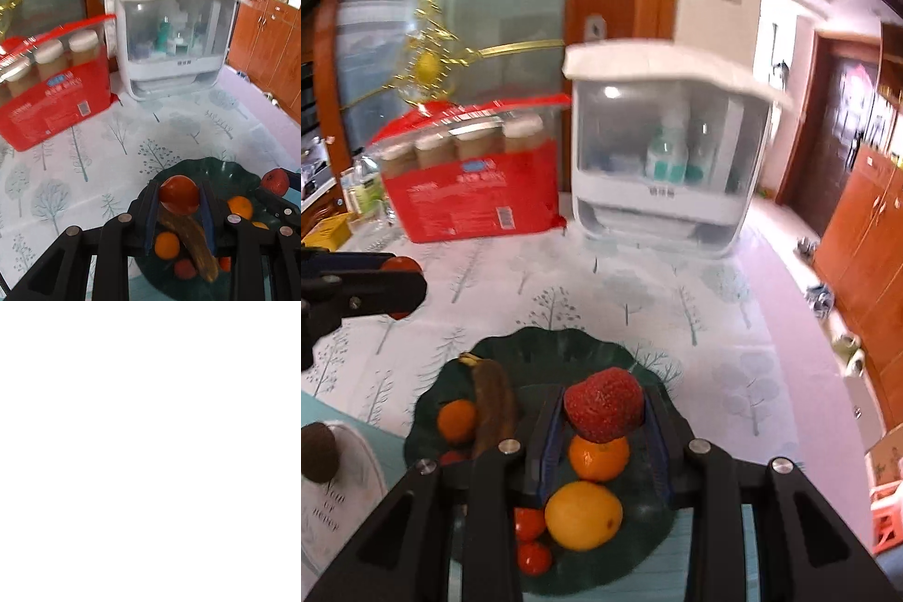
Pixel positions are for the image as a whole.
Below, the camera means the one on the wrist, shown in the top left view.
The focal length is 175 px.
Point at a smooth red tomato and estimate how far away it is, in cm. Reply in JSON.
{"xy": [179, 194], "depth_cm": 10.6}
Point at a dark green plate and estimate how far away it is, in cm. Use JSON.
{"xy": [237, 173], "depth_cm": 28.8}
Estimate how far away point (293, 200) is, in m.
0.281
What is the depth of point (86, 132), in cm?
34.1
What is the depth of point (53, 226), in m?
0.216
